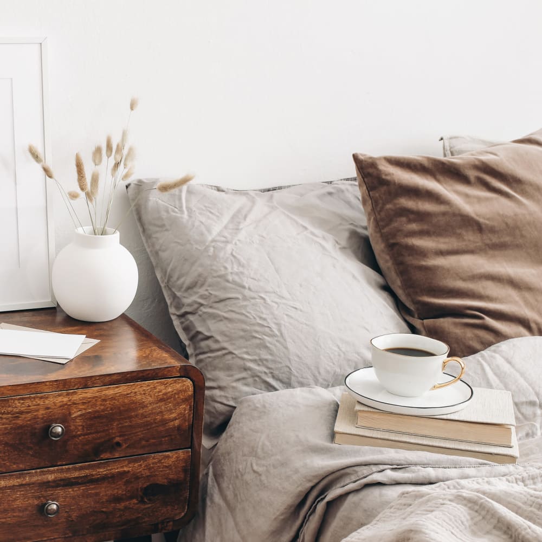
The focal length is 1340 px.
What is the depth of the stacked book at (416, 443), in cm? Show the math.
Opposite edges: (337, 409), (515, 429)
Real size ≈ 21.8 cm
Size in the image = √((515 - 337)² + (429 - 409)²) = 179 px
Distance = focal length × real size / size in the image = 1340 × 21.8 / 179 = 163.2 cm
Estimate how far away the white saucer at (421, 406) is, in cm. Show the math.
Opposite edges: (344, 382), (471, 400)
Real size ≈ 15.8 cm
Size in the image = √((471 - 344)² + (400 - 382)²) = 128 px
Distance = focal length × real size / size in the image = 1340 × 15.8 / 128 = 165.4 cm
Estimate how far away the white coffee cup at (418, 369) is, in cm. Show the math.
Opposite edges: (372, 364), (464, 364)
Real size ≈ 11.5 cm
Size in the image = 464 - 372 = 92 px
Distance = focal length × real size / size in the image = 1340 × 11.5 / 92 = 167.5 cm
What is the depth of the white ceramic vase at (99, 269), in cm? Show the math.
Opposite edges: (91, 228), (91, 322)
Real size ≈ 13.1 cm
Size in the image = 322 - 228 = 94 px
Distance = focal length × real size / size in the image = 1340 × 13.1 / 94 = 186.7 cm
